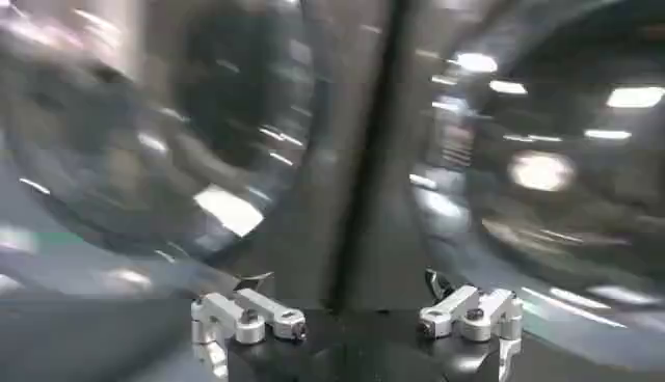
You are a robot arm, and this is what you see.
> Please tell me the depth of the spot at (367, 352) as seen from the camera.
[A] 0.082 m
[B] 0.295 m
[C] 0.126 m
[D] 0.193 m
C
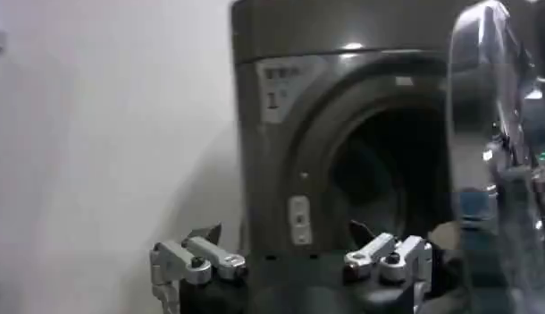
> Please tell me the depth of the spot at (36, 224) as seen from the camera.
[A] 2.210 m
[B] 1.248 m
B
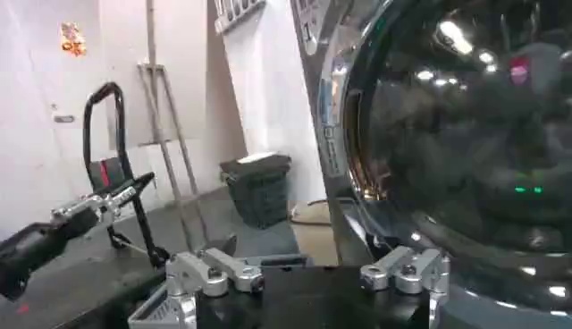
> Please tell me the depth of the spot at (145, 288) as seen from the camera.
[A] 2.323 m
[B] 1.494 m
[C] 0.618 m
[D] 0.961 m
D
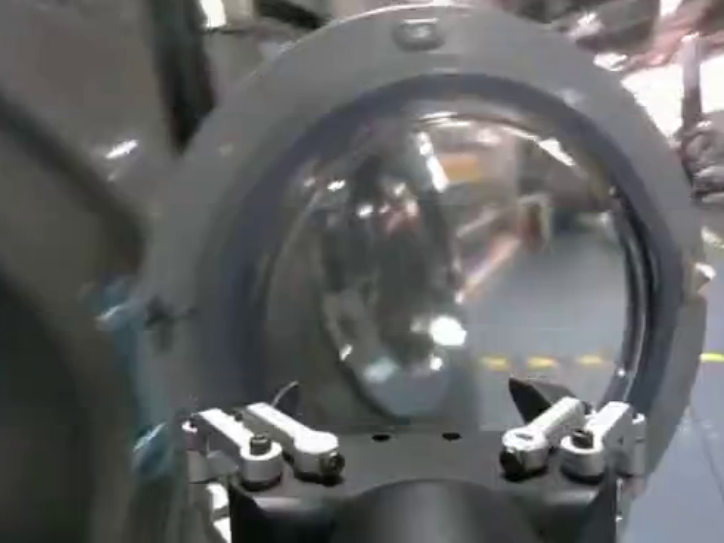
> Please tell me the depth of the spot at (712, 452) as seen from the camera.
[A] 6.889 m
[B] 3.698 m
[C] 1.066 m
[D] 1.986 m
C
